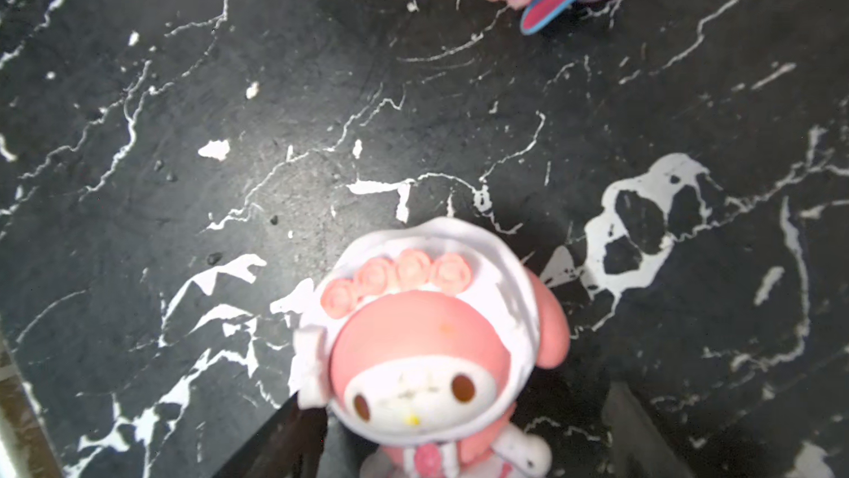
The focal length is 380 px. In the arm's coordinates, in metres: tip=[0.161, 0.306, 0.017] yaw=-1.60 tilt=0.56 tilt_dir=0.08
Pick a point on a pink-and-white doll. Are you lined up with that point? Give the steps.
Pink-and-white doll: pixel (427, 362)
Where the gripper would land: (469, 406)
Error right in the picture ≈ -0.007 m
Error up in the picture ≈ 0.019 m
Picture right, in the arm's axes = (cos(yaw), sin(yaw)) = (cos(-1.60), sin(-1.60)) = (-0.029, -1.000)
Picture up, in the arm's axes = (-sin(yaw), cos(yaw)) = (1.000, -0.029)
Move = error right × picture right + error up × picture up = -0.007 × (-0.029, -1.000) + 0.019 × (1.000, -0.029) = (0.019, 0.006) m
Goal = tip + move = (0.161, 0.306) + (0.019, 0.006) = (0.180, 0.312) m
Length of the move = √(0.019² + 0.006²) = 0.01992 m
Lined up (within 0.02 m)? 0.01992 < 0.02, so yes
